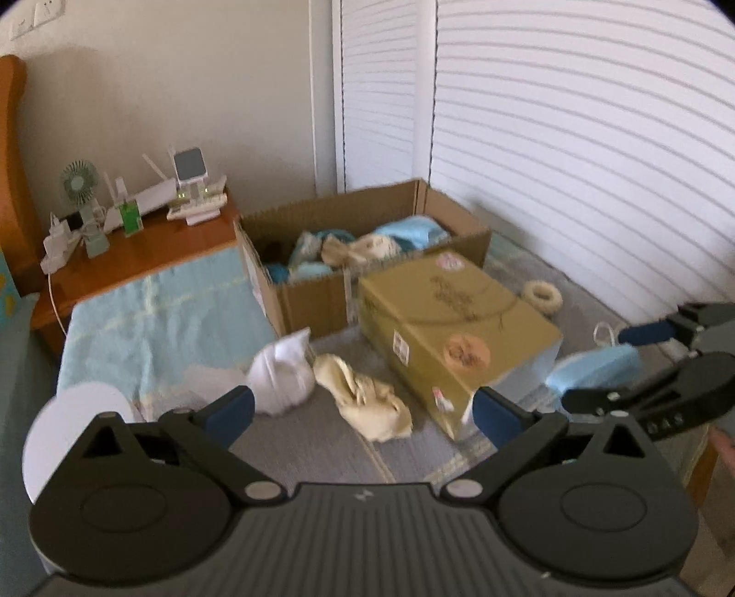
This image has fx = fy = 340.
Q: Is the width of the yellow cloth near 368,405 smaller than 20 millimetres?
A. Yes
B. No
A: B
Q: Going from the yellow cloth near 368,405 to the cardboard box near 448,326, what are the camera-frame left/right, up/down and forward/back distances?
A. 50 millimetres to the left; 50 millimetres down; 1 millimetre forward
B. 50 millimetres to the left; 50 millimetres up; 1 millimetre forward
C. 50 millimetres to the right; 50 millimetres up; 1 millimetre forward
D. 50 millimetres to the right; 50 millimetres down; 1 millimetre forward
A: C
